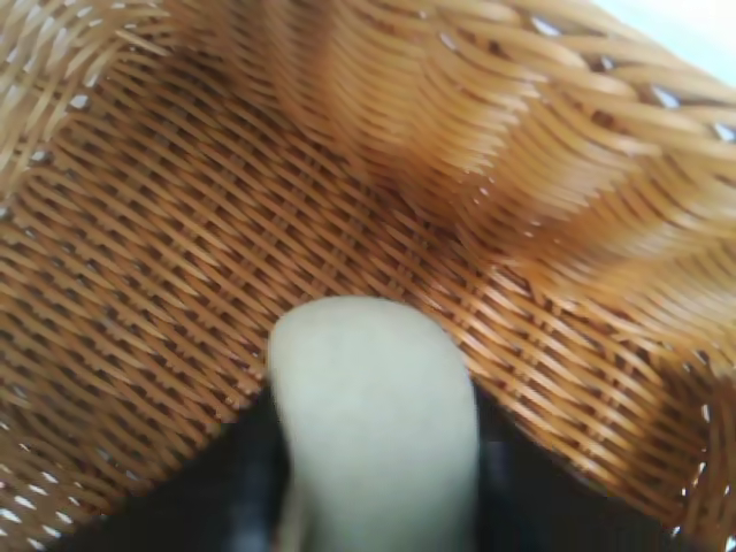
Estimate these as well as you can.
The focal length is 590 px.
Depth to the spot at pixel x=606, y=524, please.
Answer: 3 in
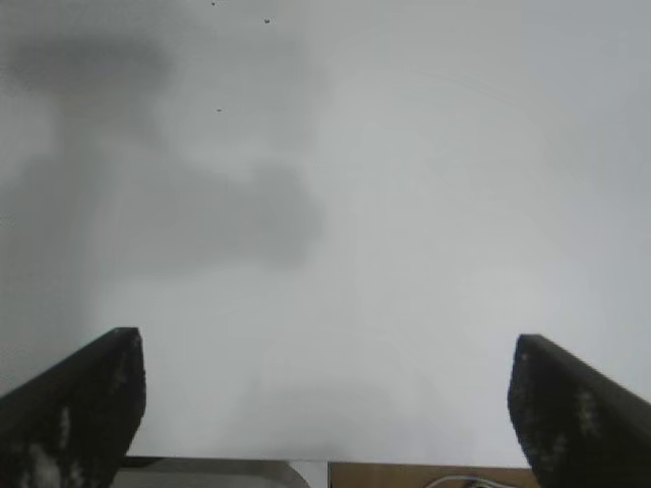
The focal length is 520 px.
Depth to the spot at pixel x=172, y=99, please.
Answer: 12 in
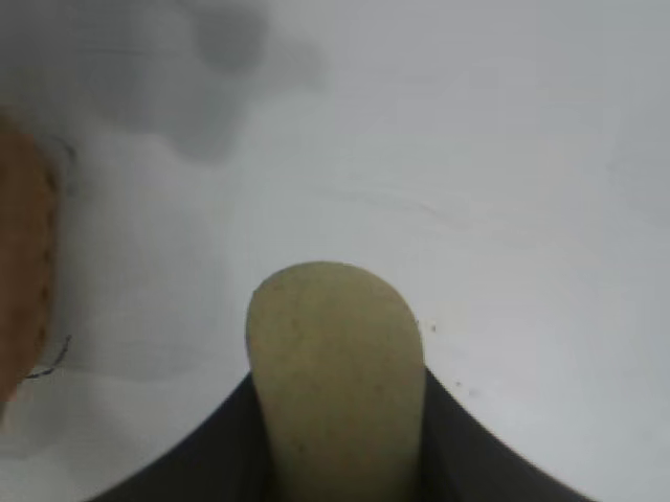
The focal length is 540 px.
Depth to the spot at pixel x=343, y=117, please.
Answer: 12 in
